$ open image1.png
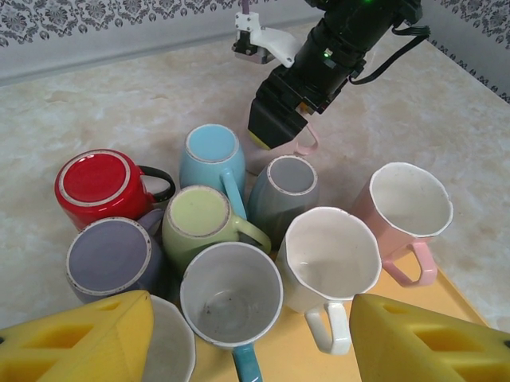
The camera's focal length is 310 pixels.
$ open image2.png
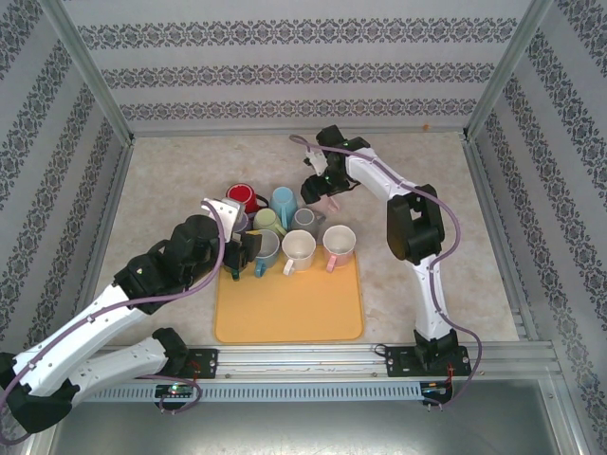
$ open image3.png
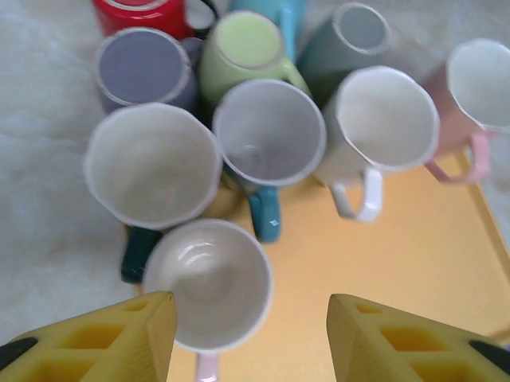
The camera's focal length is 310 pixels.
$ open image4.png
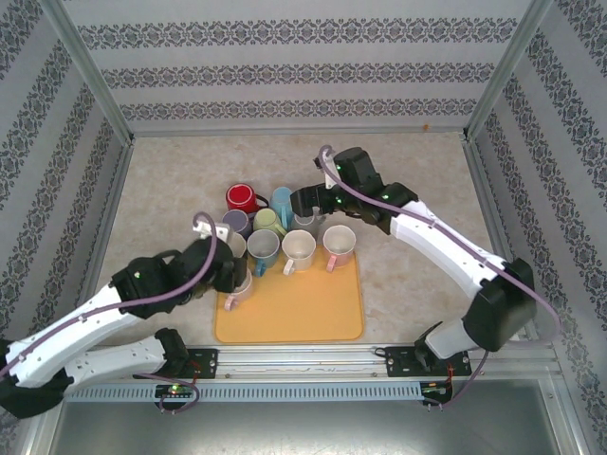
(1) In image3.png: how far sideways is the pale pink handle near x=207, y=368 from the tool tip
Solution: Left by 0.028 meters
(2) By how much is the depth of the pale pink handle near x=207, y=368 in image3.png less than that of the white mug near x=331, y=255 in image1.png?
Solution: 0.123 meters
